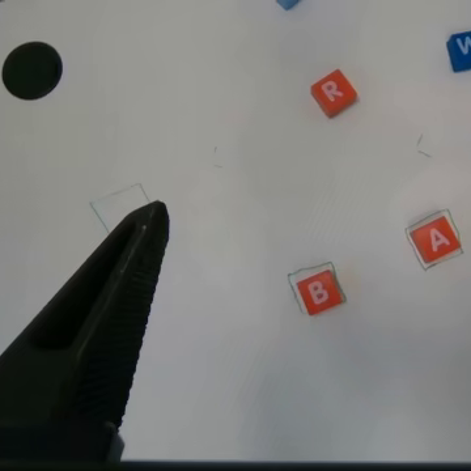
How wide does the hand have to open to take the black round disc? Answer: about 2.3 inches
